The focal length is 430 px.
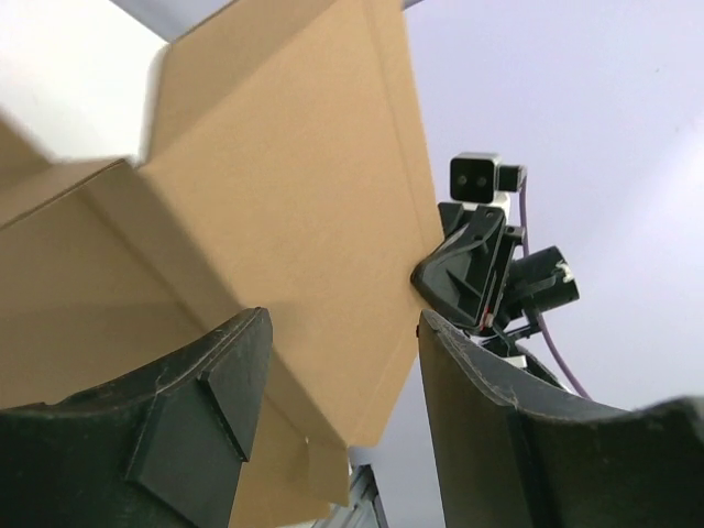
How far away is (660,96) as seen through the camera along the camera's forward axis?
0.634 metres

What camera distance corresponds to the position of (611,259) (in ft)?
2.123

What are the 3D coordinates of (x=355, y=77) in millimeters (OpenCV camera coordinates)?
(0, -82, 184)

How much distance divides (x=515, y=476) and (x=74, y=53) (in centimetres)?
54.8

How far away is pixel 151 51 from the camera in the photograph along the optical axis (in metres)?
0.565

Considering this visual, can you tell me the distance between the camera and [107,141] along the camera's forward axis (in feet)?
1.443

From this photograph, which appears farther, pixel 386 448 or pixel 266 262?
pixel 386 448

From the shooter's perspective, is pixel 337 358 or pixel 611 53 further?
pixel 611 53

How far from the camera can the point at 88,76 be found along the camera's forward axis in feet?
1.457

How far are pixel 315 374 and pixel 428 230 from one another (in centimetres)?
13.2

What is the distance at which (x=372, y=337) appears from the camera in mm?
237

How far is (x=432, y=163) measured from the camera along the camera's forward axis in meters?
0.744

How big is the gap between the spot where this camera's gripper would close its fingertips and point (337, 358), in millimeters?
66

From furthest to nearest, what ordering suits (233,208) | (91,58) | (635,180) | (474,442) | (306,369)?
1. (635,180)
2. (91,58)
3. (306,369)
4. (233,208)
5. (474,442)

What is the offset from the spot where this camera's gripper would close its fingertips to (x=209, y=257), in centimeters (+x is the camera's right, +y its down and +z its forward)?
(-4.1, -1.9, -1.5)

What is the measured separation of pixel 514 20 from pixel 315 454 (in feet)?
2.457

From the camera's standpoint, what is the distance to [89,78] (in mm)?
445

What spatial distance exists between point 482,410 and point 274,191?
10.6cm

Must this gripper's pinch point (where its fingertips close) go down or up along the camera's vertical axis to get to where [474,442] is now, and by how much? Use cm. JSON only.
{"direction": "down", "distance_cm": 1.7}

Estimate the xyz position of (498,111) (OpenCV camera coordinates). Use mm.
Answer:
(236, -260, 710)

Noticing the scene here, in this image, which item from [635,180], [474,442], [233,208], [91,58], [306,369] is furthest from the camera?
[635,180]

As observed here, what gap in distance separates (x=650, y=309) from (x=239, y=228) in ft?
2.237

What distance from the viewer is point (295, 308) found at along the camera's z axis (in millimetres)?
175

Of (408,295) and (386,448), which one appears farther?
(386,448)

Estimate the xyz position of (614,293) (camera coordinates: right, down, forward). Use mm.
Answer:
(389, 38, 645)

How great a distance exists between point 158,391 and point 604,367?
712 millimetres

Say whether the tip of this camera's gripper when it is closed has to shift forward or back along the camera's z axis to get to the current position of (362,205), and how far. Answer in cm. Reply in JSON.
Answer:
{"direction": "forward", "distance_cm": 5.7}
